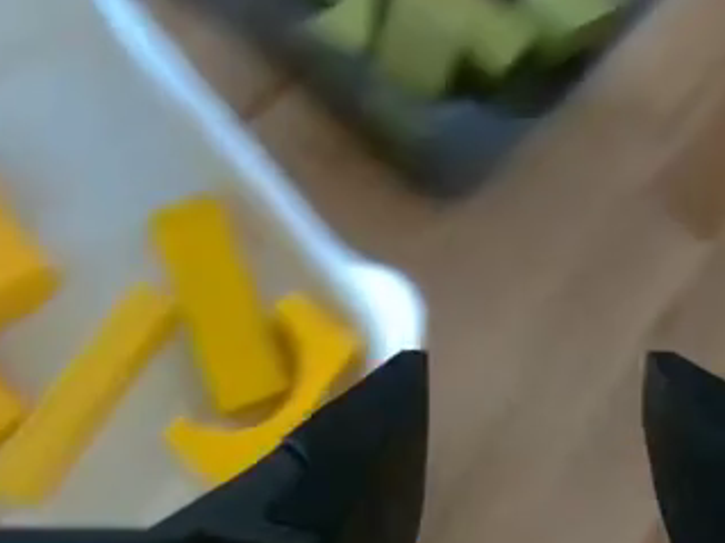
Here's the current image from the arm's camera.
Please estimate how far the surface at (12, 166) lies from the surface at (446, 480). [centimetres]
19 centimetres

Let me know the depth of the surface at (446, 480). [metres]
0.27 metres

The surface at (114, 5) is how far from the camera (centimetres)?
26 centimetres

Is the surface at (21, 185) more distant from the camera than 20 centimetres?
yes

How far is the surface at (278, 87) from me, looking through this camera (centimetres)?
31 centimetres

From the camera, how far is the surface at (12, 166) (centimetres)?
29 centimetres

